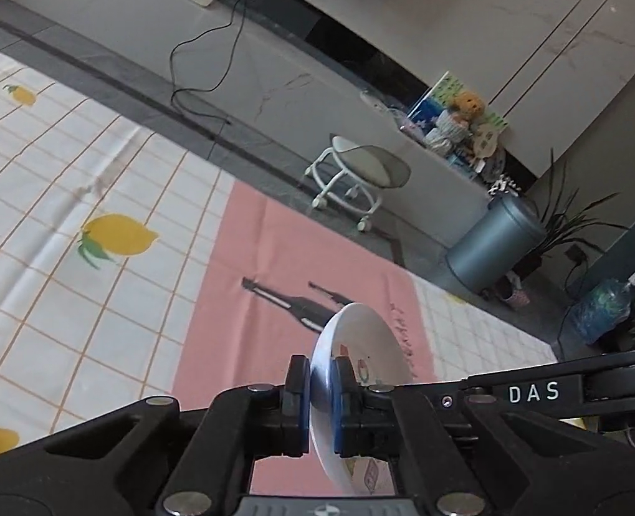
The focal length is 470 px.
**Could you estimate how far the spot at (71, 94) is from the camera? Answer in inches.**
The camera is 19.2 in from the spot at (71, 94).

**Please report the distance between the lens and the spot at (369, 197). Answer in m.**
1.620 m from the camera.

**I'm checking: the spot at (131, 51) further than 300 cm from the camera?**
no

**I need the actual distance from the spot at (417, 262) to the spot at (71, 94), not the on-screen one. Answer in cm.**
They're about 144.6 cm apart.

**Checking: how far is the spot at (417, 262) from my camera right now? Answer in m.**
1.746 m, roughly.

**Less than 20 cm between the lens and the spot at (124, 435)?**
yes

